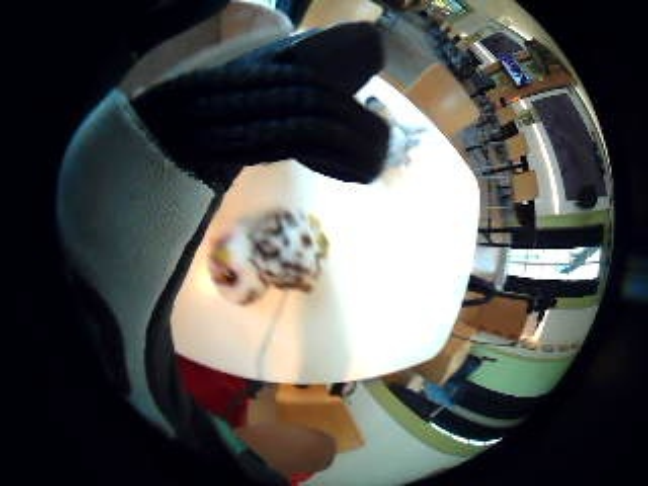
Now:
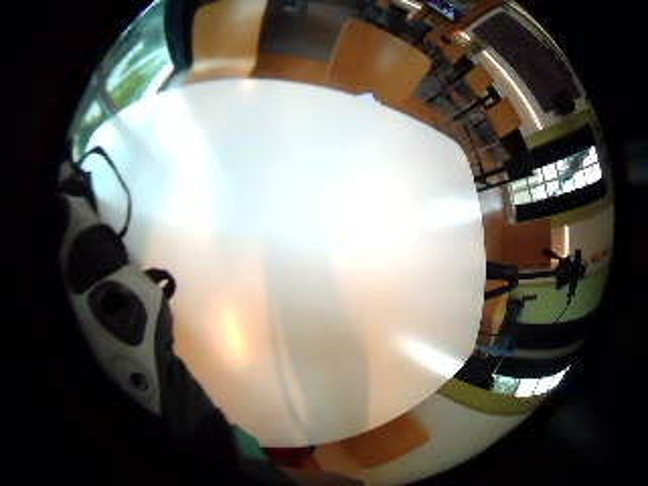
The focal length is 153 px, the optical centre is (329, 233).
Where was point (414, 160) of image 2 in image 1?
[449, 172]
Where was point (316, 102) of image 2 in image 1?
[407, 113]
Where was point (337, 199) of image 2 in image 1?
[407, 165]
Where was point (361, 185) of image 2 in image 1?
[419, 166]
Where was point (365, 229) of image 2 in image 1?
[416, 188]
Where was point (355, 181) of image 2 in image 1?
[417, 162]
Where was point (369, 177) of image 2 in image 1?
[424, 165]
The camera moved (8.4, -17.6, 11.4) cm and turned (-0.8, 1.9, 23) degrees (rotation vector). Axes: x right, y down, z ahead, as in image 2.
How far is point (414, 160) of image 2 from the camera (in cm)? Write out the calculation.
Match in image 1: (449, 172)
Lens distortion: too large to triangulate
Estimated depth ≈ 26.6 cm
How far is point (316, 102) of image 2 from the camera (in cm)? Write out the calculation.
Match in image 1: (407, 113)
Lens distortion: too large to triangulate
Estimated depth ≈ 22.3 cm
